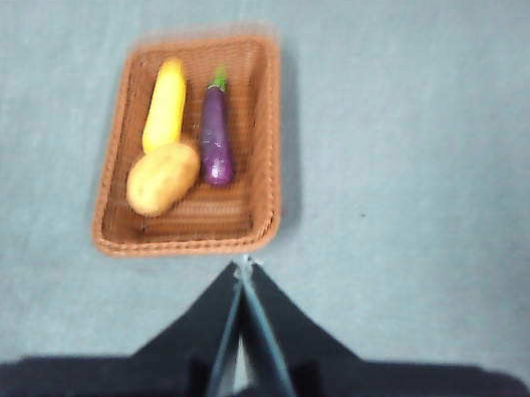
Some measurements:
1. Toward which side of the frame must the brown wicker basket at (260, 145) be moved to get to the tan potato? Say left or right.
left
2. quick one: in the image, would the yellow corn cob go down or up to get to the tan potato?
down
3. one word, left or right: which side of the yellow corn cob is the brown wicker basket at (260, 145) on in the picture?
right
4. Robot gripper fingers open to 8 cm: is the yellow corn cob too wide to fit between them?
No
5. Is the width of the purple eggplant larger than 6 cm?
No
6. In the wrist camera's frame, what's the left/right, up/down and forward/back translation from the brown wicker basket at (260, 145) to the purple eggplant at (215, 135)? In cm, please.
left 5.1, up 1.1 and forward 0.2
